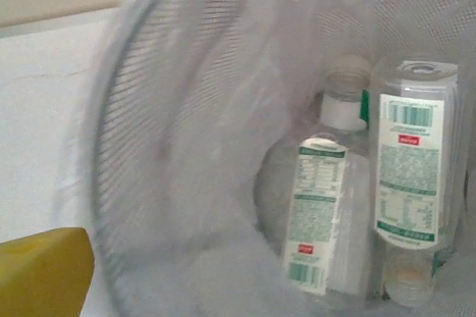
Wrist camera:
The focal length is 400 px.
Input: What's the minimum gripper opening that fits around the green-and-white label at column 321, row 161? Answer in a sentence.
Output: The width of the green-and-white label at column 321, row 161 is 1.5 in.
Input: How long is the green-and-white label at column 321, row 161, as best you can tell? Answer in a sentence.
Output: At full length, the green-and-white label at column 321, row 161 measures close to 4.6 in.
